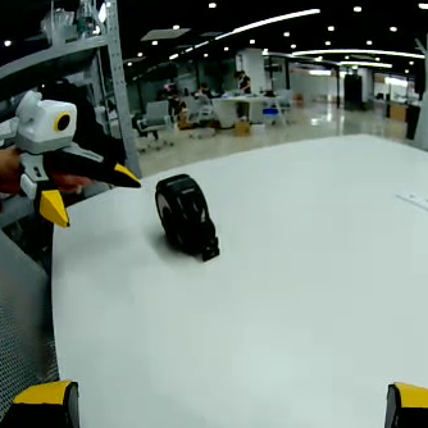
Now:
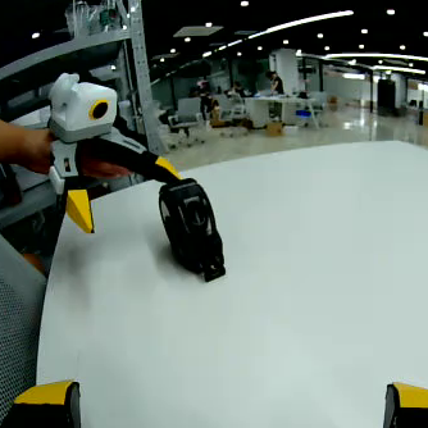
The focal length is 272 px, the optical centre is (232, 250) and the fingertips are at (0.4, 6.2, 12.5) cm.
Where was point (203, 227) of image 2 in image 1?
[198, 215]
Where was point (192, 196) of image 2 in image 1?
[189, 188]
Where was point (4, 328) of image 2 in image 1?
[13, 322]
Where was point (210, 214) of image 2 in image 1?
[204, 204]
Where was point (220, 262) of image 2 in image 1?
[215, 243]
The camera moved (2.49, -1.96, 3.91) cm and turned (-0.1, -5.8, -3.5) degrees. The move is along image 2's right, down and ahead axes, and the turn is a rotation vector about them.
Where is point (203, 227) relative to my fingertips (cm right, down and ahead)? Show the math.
Match in image 1: (198, 215)
Lens distortion: small
Corrected for the turn = (198, 215) rotated by (0.1, 5.8, 3.5) degrees = (228, 214)
Disparity in x = 228 - 203 = 25 px
Pixels from centre = 228 - 232 = -4 px
Depth = (focal length * move right - pixels from centre * move ahead) / disparity = (272 * 2.49 - (-4) * 3.91) / 25 = (677.28 - (-15.64)) / 25 = 692.92 / 25 = 27.7 cm
Right of the camera = (x - centre x) * depth / focal length = (203 - 232) * 27.7 / 272 = -3.0 cm
Down from the camera = (y - centre y) * depth / focal length = (227 - 250) * 27.7 / 272 = -2.3 cm
Offset = (right, down, depth) - fingertips = (-3.0, -2.3, 27.7) - (0.4, 6.2, 12.5) = (-3.4, -8.5, 15.2) cm
Between the fingers? no
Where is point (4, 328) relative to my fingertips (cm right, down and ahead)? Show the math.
Match in image 1: (13, 322)
Lens distortion: too large to triangulate
Depth by eye: about 20.5 cm
Right of the camera: about -24.4 cm
Down from the camera: about 8.4 cm
Offset = (right, down, depth) - fingertips = (-24.4, 8.4, 20.5) - (0.4, 6.2, 12.5) = (-24.8, 2.2, 8.0) cm
Between the fingers? no
